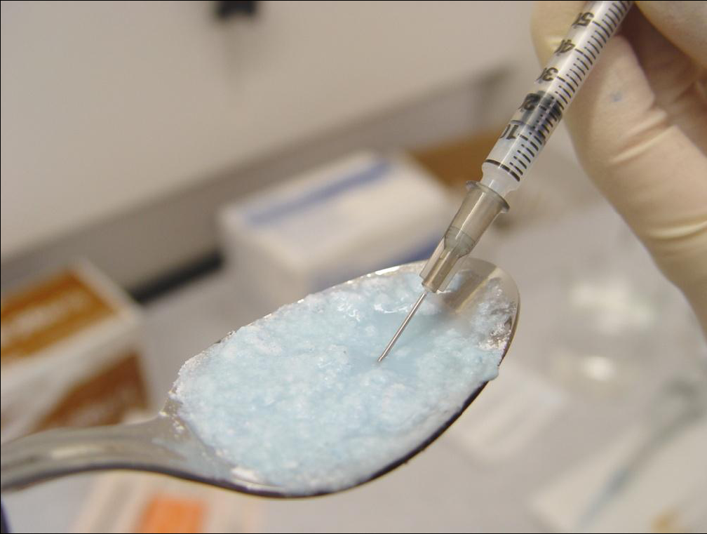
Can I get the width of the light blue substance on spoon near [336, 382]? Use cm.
3.1 centimeters
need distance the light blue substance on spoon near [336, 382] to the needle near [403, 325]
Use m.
0.015 meters
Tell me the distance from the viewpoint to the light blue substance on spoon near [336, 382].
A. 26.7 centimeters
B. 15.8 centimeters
B.
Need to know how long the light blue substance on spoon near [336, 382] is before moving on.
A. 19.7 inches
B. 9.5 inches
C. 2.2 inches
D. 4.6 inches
C.
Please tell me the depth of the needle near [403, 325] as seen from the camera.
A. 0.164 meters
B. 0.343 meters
A.
